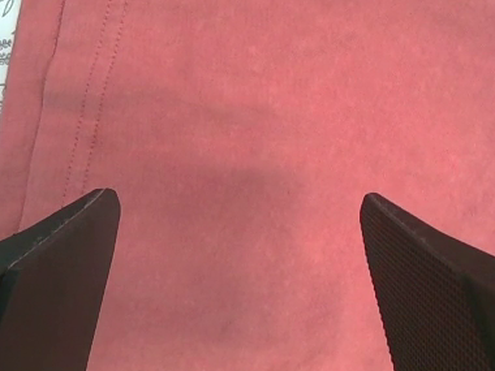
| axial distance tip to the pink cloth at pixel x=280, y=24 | 7.7 centimeters. |
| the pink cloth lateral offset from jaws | Right by 1.6 centimeters. |
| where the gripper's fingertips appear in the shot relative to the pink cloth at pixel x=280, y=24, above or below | Below. |
